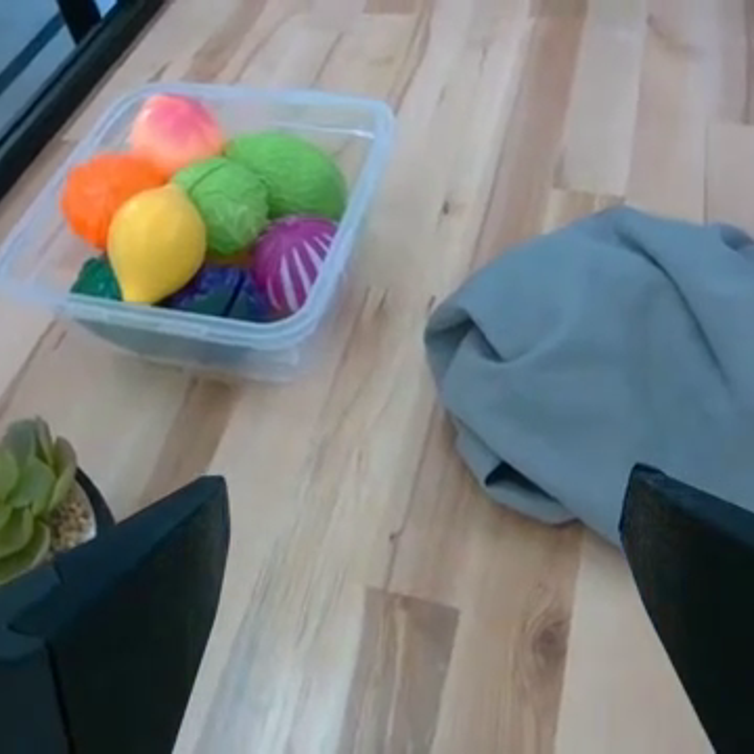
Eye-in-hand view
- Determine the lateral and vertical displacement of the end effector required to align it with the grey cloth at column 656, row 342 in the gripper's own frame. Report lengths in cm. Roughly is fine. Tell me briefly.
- Move the gripper 12 centimeters right and 3 centimeters down.
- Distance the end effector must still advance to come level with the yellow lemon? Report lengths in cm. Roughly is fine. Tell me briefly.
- About 21 centimeters along the axis.
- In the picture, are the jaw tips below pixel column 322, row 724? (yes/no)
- No.
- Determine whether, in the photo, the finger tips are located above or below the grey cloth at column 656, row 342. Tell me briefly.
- The finger tips appear below the grey cloth at column 656, row 342 in the photo.
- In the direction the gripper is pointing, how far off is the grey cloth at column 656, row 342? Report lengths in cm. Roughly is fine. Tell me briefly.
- Still 18 centimeters.
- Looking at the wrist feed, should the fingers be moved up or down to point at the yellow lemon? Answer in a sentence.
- It has to go up to point at the yellow lemon.
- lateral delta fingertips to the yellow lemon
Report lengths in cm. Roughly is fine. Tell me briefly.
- 10 centimeters left or so.
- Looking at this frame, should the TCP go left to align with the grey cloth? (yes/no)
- No.
